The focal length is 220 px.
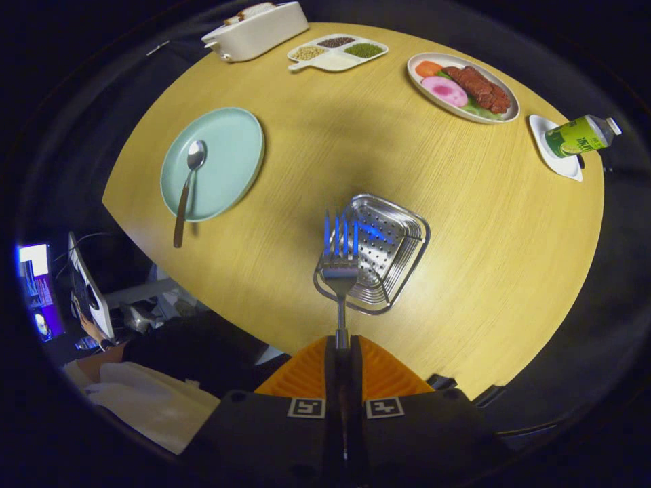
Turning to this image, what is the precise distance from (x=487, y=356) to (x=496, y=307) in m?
0.109

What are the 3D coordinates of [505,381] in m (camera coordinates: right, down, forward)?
(0.353, 0.317, 0.242)

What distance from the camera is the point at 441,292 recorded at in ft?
0.835

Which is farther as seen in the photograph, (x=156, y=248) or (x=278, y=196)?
(x=156, y=248)

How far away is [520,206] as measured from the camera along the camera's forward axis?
0.226 metres

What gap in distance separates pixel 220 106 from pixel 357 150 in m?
0.286

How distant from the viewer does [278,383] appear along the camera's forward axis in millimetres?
79

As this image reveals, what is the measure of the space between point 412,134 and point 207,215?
319 millimetres

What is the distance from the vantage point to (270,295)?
0.996 feet

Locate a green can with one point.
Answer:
(581,135)

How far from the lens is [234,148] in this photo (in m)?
0.288

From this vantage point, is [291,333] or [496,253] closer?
[496,253]

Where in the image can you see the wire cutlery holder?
(405, 254)

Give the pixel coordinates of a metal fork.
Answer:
(340,261)

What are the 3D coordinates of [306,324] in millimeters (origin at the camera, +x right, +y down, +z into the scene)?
(-30, 132, 299)

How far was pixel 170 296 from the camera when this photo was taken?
1337 millimetres

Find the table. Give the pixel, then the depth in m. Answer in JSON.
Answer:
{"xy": [504, 271], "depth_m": 0.236}

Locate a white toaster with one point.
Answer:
(255, 30)

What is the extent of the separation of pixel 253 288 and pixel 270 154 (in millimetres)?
222

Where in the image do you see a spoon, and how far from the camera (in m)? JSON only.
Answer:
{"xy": [187, 186], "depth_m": 0.291}

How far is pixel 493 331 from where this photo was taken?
24.3cm

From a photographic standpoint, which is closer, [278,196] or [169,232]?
[278,196]

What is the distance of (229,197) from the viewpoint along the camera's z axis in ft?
0.962
